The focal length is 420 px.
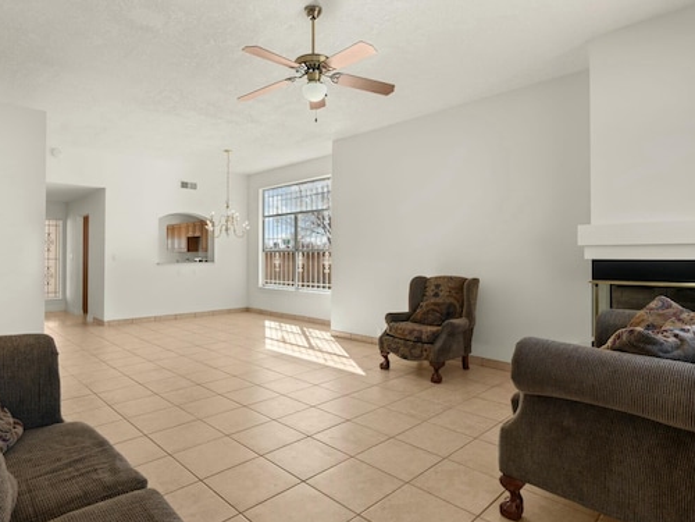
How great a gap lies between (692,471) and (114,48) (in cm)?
437

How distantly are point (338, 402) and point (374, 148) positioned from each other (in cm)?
353

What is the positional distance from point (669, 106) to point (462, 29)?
1.60 metres

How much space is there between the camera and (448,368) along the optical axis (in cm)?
467

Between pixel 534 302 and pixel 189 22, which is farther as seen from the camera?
pixel 534 302

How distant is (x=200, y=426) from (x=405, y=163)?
3849 mm

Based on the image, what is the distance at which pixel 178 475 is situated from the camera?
7.69 ft

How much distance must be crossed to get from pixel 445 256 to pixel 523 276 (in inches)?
35.7

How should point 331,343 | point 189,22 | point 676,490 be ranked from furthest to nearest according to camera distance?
point 331,343, point 189,22, point 676,490

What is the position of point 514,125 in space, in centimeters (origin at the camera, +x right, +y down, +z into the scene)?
(174, -141, 449)

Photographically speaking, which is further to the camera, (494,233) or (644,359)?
(494,233)

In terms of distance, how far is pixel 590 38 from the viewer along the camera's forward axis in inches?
136

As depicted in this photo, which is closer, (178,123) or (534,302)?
(534,302)

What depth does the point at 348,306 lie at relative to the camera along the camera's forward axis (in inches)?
243

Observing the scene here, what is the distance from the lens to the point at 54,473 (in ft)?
4.59

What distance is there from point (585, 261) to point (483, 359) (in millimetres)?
1487

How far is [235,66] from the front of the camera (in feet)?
12.3

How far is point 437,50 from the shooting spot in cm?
357

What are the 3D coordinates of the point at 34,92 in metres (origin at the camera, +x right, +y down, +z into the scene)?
(-3.26, -1.75, 4.24)

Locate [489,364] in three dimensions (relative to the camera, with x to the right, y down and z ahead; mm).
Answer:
(1540, 1116, 4713)

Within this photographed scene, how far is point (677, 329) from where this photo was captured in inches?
71.0

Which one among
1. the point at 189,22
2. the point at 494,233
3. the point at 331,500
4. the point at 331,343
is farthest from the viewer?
the point at 331,343

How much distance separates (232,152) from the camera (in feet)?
22.7
